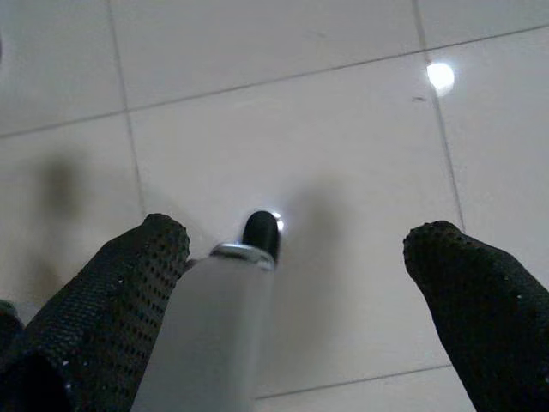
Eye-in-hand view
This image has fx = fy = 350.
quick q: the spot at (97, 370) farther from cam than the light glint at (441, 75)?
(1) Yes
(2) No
(2) No
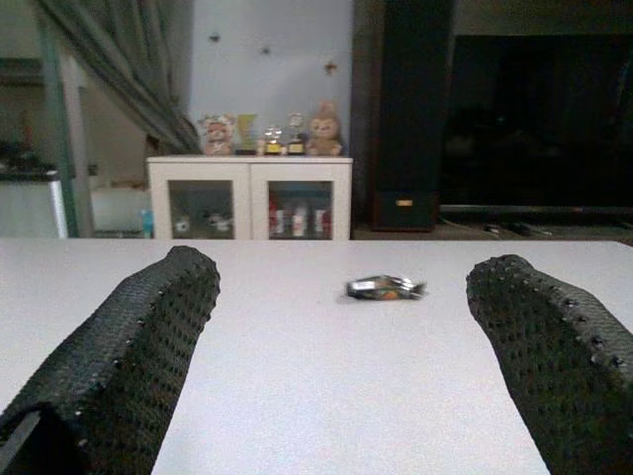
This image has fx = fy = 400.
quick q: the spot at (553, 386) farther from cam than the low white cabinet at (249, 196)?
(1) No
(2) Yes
(1) No
